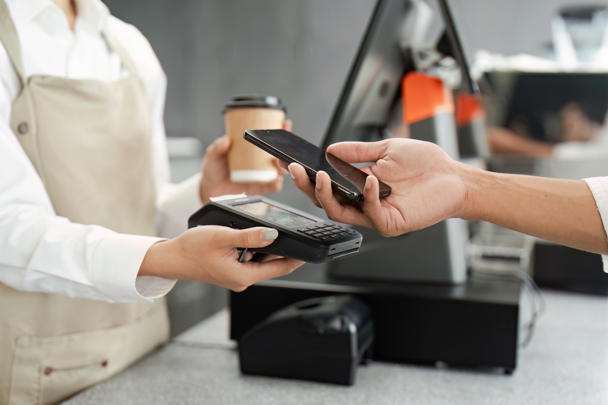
1. real length of the takeaway coffee cup @ 246,151?
A. 4.3 in
B. 2.0 in
C. 9.2 in
A
2. real length of the black smartphone @ 313,161?
A. 13.2 in
B. 6.2 in
C. 2.9 in
D. 1.4 in
B
3. real length of the black plastic cup lid @ 255,102?
A. 1.1 in
B. 2.9 in
C. 1.8 in
D. 4.7 in
B
4. how wide the takeaway coffee cup @ 246,151 is?
A. 0.6 in
B. 2.7 in
C. 1.3 in
D. 0.3 in
B
5. camera to the card payment terminal @ 287,224 distance pls
A. 30.6 in
B. 18.3 in
A
6. Distance, the black smartphone @ 313,161 to the black plastic cup lid @ 255,102?
A. 6.9 in
B. 11.8 in
A
